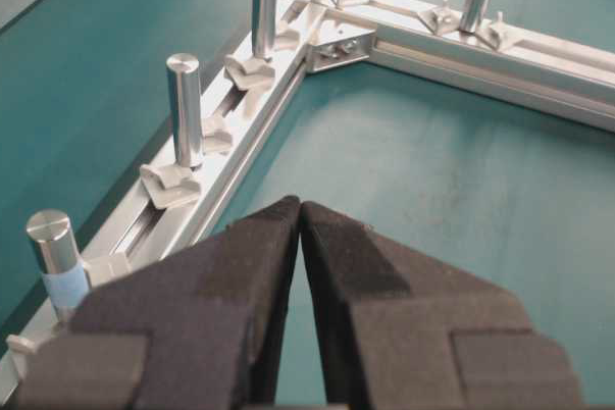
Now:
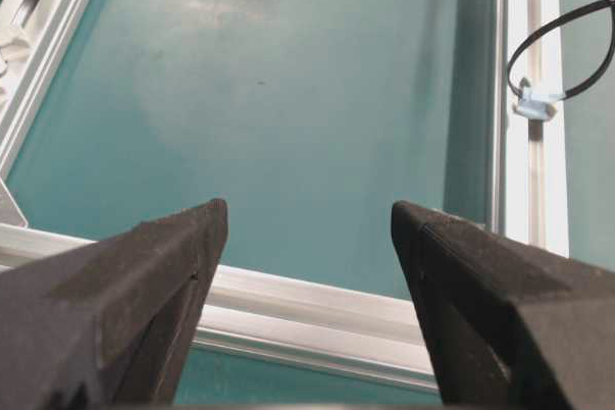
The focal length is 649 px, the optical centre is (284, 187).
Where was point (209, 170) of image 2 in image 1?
out of view
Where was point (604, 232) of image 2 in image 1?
out of view
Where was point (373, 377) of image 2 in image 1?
out of view
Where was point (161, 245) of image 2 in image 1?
on the gripper
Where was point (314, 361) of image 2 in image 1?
out of view
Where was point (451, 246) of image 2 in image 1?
on the gripper
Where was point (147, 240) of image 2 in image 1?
on the gripper
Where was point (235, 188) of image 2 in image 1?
out of view
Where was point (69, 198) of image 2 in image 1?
out of view
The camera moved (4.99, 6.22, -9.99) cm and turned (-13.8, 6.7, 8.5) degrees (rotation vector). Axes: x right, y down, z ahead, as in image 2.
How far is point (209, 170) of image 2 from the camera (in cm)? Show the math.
In image 1: out of view, so can't triangulate
Depth by eye: about 33.5 cm
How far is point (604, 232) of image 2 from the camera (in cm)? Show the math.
In image 1: out of view, so can't triangulate
Depth by eye: about 33.3 cm
